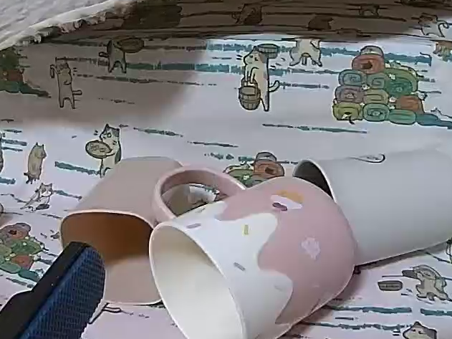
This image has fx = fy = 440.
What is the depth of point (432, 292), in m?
0.276
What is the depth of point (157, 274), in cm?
23.7
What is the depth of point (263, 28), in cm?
41.4
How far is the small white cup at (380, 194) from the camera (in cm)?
30.5
